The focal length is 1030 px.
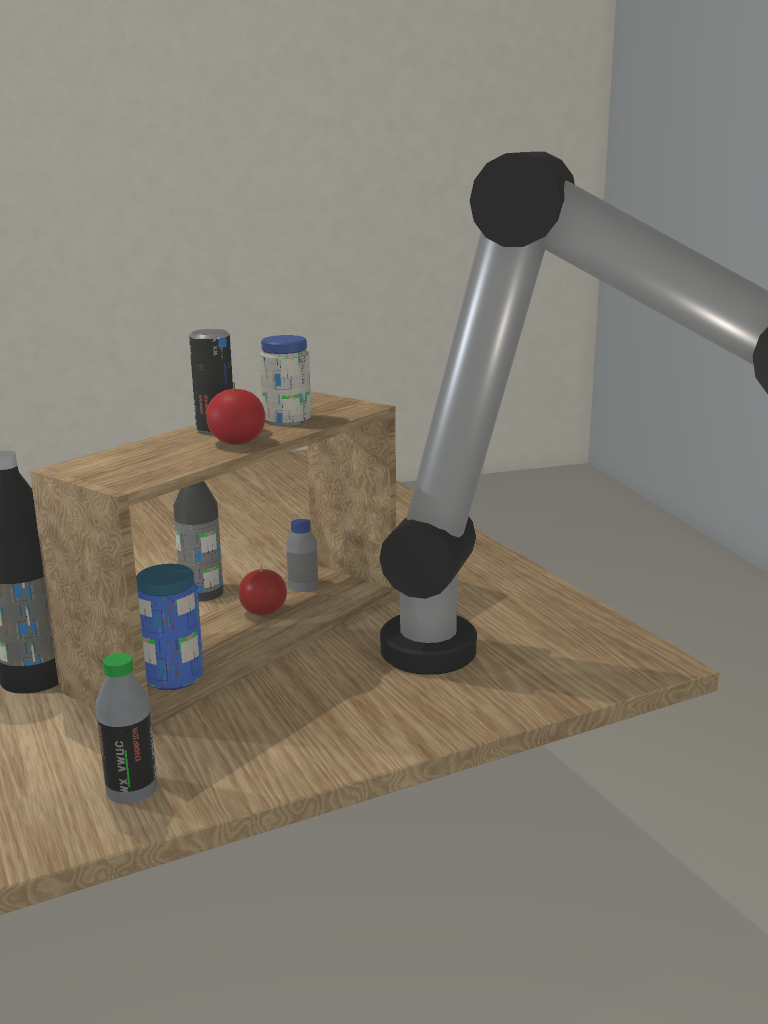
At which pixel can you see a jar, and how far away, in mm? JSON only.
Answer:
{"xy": [285, 379], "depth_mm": 1389}

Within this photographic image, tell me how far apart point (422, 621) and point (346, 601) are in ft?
0.704

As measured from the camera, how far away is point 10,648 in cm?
131.1

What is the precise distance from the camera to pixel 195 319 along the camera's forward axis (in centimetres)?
444.7

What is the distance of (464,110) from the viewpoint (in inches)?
176.31

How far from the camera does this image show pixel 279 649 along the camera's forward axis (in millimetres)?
1413

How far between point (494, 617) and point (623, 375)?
137.48 inches

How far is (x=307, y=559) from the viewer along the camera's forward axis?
1.572m

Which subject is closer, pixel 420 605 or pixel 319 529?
pixel 420 605

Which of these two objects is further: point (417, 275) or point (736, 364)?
point (417, 275)

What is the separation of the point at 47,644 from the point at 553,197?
32.70 inches

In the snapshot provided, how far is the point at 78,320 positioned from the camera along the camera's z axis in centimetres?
431.3

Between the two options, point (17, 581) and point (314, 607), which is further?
point (314, 607)

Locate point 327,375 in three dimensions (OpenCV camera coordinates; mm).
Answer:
(-258, -624, 4695)

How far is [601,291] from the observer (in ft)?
16.113

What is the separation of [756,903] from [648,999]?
0.395 metres

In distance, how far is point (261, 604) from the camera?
4.849ft

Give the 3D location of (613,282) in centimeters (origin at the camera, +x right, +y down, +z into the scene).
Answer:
(26.1, -26.1, 116.8)
